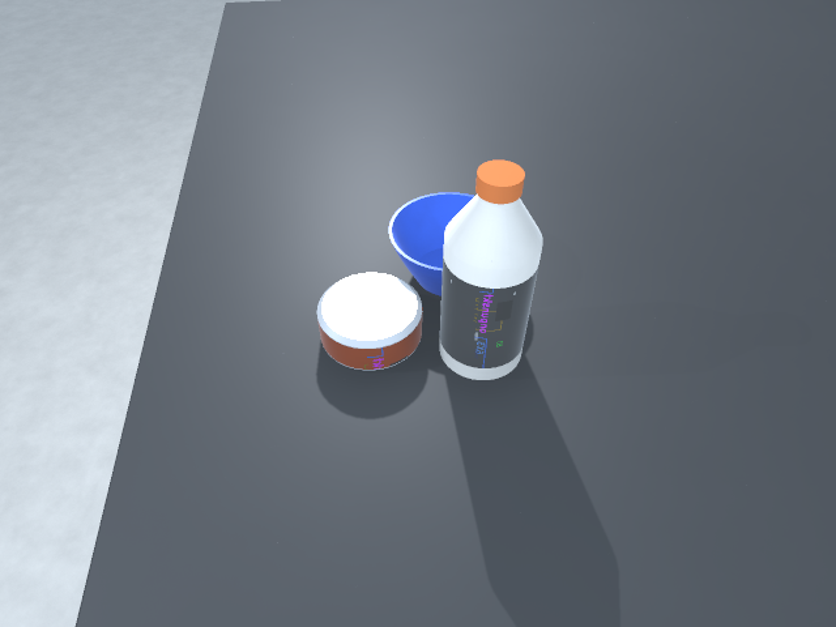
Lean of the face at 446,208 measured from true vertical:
23 degrees
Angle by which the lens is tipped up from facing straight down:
44 degrees
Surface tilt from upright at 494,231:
32 degrees
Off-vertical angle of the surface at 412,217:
22 degrees
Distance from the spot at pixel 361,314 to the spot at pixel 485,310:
11 centimeters
